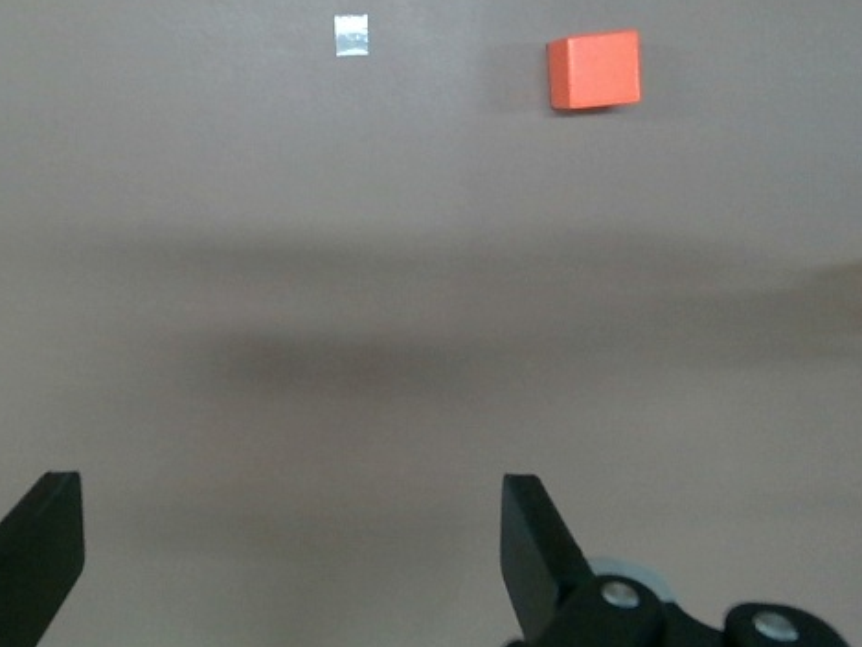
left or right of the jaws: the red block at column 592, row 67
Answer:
right
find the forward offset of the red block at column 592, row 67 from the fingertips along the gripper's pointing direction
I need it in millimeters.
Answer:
341 millimeters
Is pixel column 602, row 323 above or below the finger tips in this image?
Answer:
above
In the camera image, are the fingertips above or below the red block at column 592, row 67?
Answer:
below
